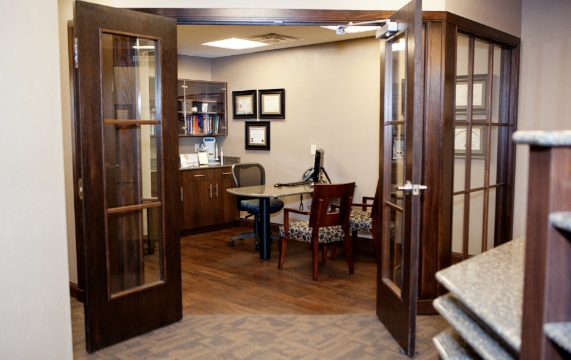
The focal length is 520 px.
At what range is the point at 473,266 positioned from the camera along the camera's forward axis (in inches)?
73.3

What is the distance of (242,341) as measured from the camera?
321 centimetres

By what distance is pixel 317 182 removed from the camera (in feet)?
17.9

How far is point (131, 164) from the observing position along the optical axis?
3264 millimetres

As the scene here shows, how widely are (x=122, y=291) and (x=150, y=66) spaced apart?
4.60 ft

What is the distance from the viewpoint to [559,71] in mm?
4098

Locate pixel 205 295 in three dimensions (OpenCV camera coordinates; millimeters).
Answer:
(-636, 917, 4137)

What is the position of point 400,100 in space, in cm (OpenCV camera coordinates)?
(69, -47, 312)

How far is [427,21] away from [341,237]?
6.70 ft

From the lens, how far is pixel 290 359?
2.96 m

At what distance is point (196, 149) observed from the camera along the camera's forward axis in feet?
23.5

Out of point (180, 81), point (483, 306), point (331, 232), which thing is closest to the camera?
point (483, 306)

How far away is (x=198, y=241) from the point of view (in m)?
6.11

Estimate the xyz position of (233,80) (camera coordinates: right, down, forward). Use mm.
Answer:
(-707, -1363, 7094)

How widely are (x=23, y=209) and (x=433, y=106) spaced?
2.55m

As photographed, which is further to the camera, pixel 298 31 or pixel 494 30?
pixel 298 31

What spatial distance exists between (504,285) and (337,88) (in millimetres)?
4517

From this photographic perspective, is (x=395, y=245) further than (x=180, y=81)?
No

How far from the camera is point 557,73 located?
4.11 m

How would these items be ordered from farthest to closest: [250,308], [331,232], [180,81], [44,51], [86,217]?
[180,81] → [331,232] → [250,308] → [86,217] → [44,51]

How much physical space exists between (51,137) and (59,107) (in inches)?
5.3

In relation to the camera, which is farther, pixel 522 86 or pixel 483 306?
pixel 522 86

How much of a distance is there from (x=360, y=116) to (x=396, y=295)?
2.98 metres
